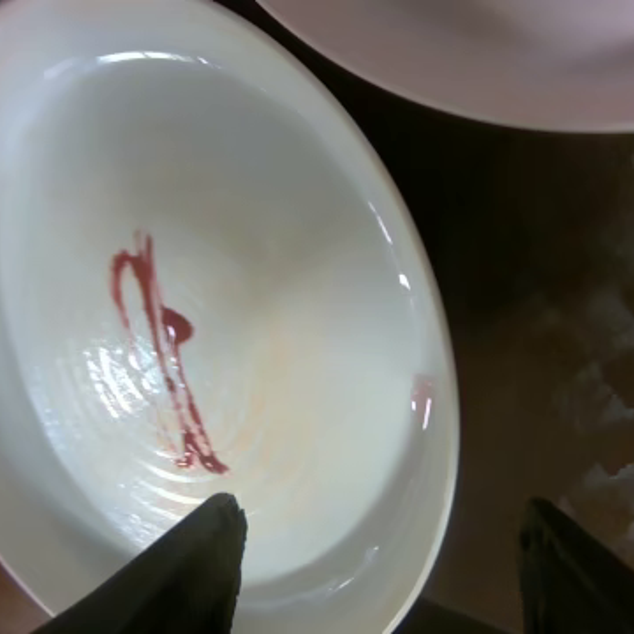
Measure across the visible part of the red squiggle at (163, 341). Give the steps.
Actual size ≈ 6.7 cm
Edge pixels: (129, 252), (215, 473)
Size in pixels = √((215 − 129)² + (473 − 252)²) = 237 px
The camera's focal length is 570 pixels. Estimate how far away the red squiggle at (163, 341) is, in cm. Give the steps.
Distance from the camera = focal length × actual size / size in pixels = 570 × 6.7 / 237 = 16.1 cm
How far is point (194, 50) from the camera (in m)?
0.127
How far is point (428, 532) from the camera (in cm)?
12.2
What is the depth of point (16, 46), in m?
0.140
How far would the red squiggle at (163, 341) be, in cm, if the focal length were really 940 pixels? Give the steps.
Distance from the camera = focal length × actual size / size in pixels = 940 × 6.7 / 237 = 26.6 cm
